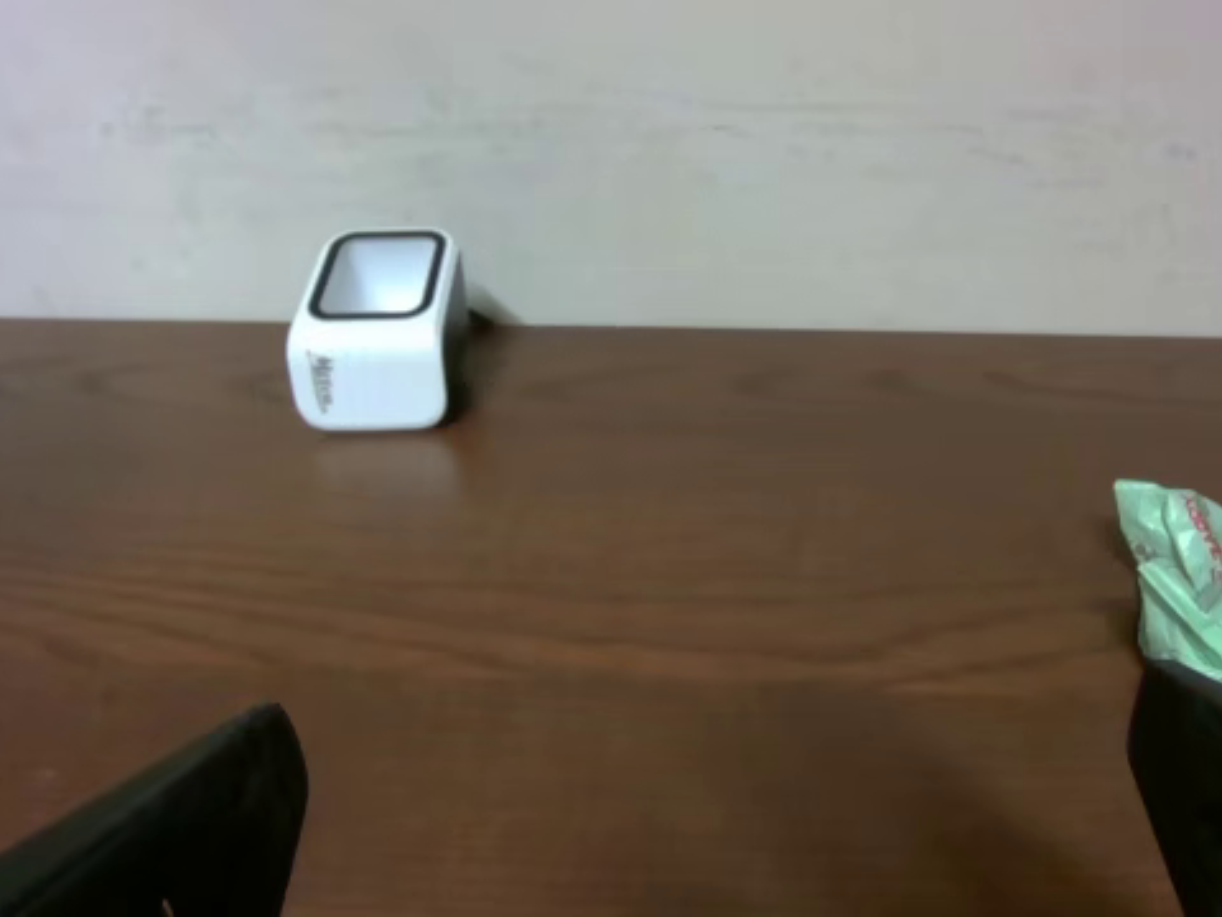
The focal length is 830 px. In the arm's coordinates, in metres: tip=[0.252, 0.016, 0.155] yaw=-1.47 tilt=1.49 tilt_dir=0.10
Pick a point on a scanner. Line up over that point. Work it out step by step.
Scanner: at (375, 324)
Spot straight below the gripper: below the picture
Gap right in the picture ≈ -0.173 m
Gap up in the picture ≈ 0.364 m
Picture right, in the arm's axes = (cos(yaw), sin(yaw)) = (cos(-1.47), sin(-1.47)) = (0.101, -0.995)
Picture up, in the arm's axes = (-sin(yaw), cos(yaw)) = (0.995, 0.101)
Move = gap right * picture right + gap up * picture up = -0.173 * (0.101, -0.995) + 0.364 * (0.995, 0.101) = (0.345, 0.209) m
Target = tip + move = (0.252, 0.016) + (0.345, 0.209) = (0.597, 0.225) m
Distance to move = sqrt(0.345^2 + 0.209^2) = 0.403 m
Lined up before moving (within 0.02 m)? 0.403 >= 0.02, so no
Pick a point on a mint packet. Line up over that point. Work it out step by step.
Mint packet: at (1220, 612)
Spot straight below the gripper: below the picture
Gap right in the picture ≈ 0.188 m
Gap up in the picture ≈ 0.161 m
Picture right, in the arm's axes = (cos(yaw), sin(yaw)) = (cos(-1.47), sin(-1.47)) = (0.101, -0.995)
Picture up, in the arm's axes = (-sin(yaw), cos(yaw)) = (0.995, 0.101)
Move = gap right * picture right + gap up * picture up = 0.188 * (0.101, -0.995) + 0.161 * (0.995, 0.101) = (0.179, -0.171) m
Target = tip + move = (0.252, 0.016) + (0.179, -0.171) = (0.431, -0.155) m
Distance to move = sqrt(0.179^2 + (-0.171)^2) = 0.248 m
Lined up before moving (within 0.02 m)? 0.248 >= 0.02, so no
